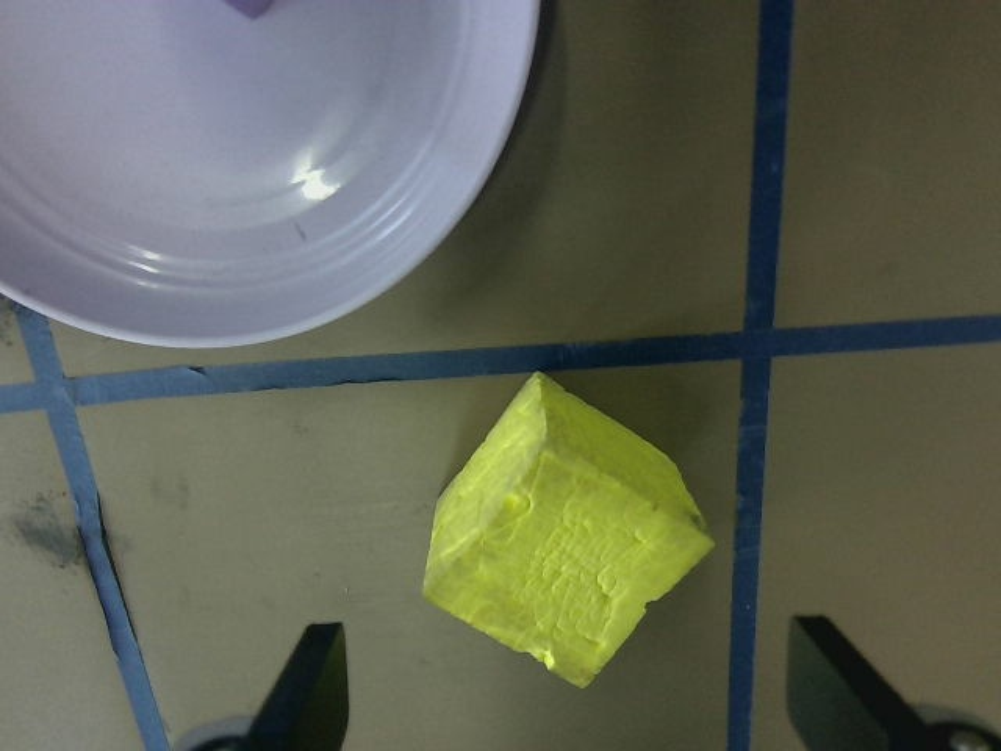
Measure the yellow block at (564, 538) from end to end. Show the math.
Real span ≈ 8.2 cm
Endpoints: (491, 636), (640, 437)
Span in pixels = √((640 − 491)² + (636 − 437)²) = 249 px
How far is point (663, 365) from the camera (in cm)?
24.5
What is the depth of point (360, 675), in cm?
28.6
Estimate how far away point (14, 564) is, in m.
0.268
